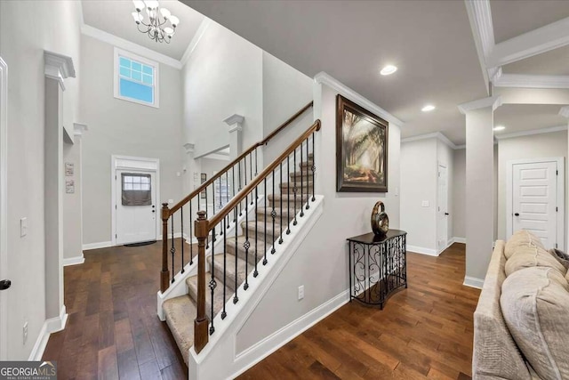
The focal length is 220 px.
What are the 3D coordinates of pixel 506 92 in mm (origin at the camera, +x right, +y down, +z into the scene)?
(2972, -1298, 2973)

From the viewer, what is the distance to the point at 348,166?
2676mm

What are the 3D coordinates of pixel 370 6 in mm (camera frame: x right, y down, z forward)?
(560, -1195, 1447)

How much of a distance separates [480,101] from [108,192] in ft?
24.8

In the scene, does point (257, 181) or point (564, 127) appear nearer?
point (257, 181)

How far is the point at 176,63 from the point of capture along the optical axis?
22.5ft

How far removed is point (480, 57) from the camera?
2002mm

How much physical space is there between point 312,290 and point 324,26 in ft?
7.56

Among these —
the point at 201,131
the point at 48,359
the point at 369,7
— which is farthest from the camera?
the point at 201,131

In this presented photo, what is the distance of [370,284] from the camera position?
10.1 ft

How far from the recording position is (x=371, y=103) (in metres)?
2.99

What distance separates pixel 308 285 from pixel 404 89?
2455 mm

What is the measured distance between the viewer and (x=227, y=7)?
1459mm

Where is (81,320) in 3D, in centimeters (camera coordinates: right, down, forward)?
(-212, 136, 231)

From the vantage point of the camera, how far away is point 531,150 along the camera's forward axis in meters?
4.54

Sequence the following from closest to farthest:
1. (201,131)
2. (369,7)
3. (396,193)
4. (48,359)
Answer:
(369,7) → (48,359) → (396,193) → (201,131)

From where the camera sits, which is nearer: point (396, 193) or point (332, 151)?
point (332, 151)

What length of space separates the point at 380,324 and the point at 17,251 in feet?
10.1

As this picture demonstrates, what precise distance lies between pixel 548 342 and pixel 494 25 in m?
2.46

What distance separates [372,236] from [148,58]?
24.6ft

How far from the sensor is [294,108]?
140 inches

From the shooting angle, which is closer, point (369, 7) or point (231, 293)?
point (369, 7)

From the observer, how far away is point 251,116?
13.3ft
